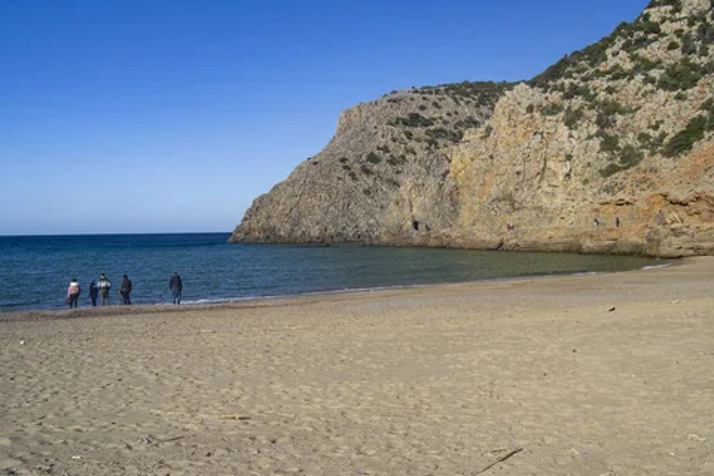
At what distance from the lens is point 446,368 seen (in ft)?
33.4

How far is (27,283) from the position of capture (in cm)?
3596

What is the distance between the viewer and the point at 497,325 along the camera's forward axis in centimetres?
1450

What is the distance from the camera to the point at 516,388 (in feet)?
28.4

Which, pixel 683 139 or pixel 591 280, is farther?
pixel 683 139

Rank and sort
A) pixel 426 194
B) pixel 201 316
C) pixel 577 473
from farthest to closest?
pixel 426 194
pixel 201 316
pixel 577 473

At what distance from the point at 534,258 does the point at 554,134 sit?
15.2 metres

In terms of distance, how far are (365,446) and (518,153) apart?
55705mm

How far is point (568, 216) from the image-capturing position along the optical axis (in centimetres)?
5120

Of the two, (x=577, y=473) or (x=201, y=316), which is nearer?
(x=577, y=473)

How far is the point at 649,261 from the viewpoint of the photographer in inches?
1550

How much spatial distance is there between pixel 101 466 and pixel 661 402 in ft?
22.6

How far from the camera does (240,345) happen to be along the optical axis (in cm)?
1312

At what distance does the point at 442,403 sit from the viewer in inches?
319

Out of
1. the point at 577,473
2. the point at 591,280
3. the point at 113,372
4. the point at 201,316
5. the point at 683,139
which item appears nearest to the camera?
the point at 577,473

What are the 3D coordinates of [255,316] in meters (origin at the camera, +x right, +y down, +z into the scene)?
(-3.34, 2.58, 19.23)

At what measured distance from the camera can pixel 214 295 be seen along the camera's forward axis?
95.5 ft

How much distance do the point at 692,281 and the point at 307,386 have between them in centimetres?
2047

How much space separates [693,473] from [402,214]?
69.9m

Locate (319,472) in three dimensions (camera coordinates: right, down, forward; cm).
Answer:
(-37, 233, 578)

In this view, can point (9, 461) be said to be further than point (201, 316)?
No

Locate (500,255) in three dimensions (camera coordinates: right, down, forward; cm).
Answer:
(1299, 155, 5214)

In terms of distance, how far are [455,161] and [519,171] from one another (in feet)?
37.1
